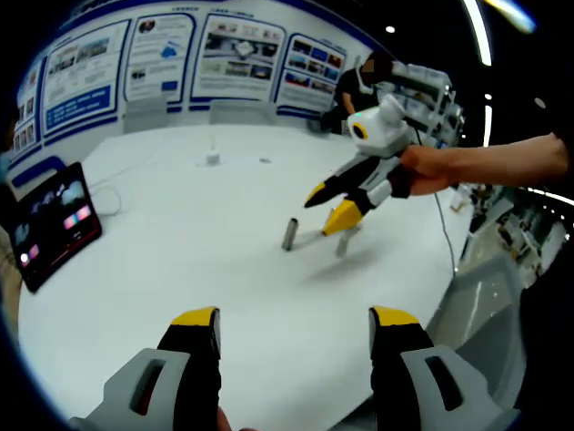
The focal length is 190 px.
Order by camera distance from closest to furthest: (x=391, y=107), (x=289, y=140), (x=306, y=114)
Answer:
(x=391, y=107), (x=289, y=140), (x=306, y=114)

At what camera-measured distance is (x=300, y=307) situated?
0.733 ft

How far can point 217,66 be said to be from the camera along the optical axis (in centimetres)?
147.9

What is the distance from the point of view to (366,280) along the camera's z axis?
0.278 meters

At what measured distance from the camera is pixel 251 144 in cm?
71.6

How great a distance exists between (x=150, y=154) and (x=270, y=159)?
1.363 feet

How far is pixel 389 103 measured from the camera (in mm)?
181

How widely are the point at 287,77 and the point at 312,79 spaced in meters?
0.372

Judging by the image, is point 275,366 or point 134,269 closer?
point 275,366

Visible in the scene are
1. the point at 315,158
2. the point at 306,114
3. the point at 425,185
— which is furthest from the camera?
the point at 306,114

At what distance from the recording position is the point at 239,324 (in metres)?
0.189

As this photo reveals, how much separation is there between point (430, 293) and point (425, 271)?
6.2 cm

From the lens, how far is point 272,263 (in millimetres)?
274

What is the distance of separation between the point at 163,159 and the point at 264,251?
44.7 cm

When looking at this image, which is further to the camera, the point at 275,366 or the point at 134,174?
the point at 134,174

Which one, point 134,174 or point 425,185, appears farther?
point 134,174

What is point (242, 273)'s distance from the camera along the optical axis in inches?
9.75

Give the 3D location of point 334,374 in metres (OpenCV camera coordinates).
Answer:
(0.051, 0.173, 0.154)

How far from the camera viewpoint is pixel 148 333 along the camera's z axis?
0.472 feet

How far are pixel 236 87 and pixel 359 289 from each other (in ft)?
7.367

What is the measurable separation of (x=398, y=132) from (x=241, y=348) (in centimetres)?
31.0

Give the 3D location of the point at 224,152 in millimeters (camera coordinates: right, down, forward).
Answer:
(-208, -208, 593)

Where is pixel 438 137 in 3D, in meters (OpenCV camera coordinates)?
(2.513, -1.325, 2.281)
